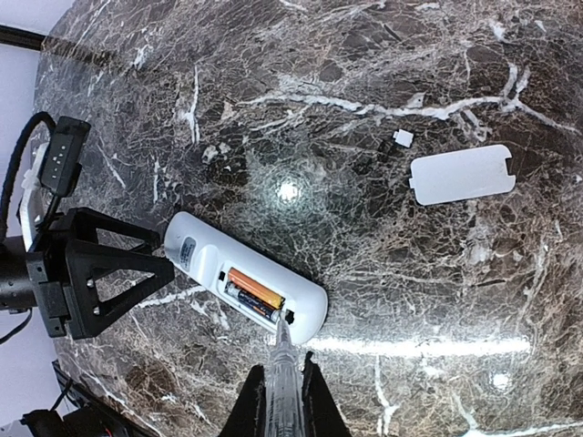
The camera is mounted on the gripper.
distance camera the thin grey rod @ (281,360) 8.8 centimetres.
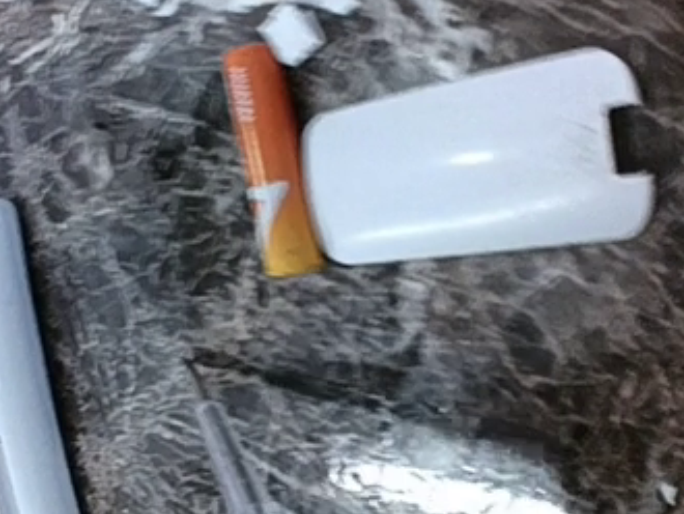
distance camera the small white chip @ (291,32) 12.5 centimetres.
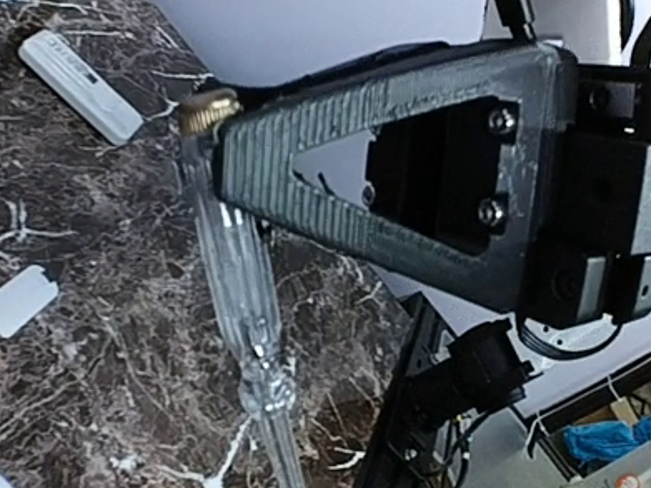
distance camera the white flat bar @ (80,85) 45.3 centimetres.
